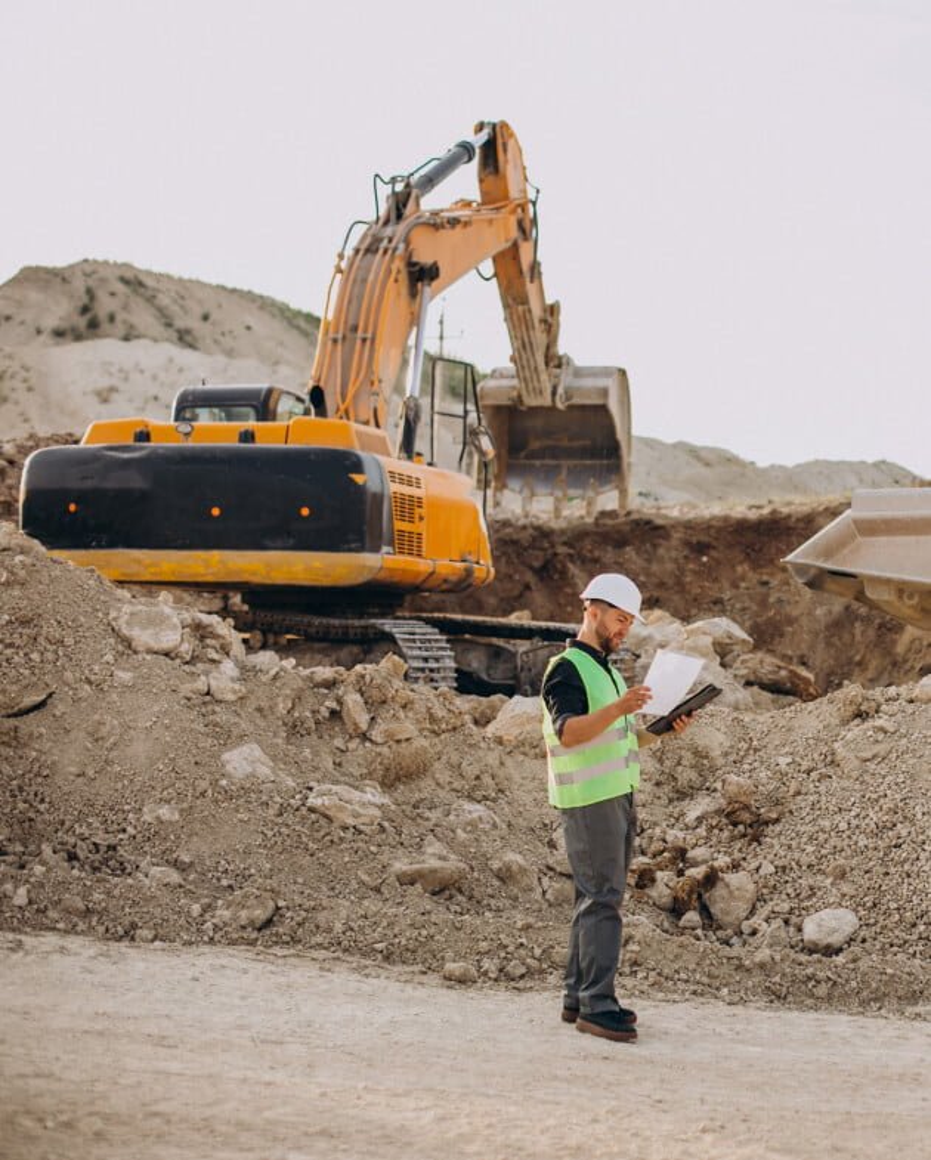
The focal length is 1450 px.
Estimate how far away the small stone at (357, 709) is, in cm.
697.7
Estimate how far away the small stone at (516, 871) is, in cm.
616.4
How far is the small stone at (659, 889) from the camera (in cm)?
617.4
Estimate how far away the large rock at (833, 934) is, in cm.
571.9
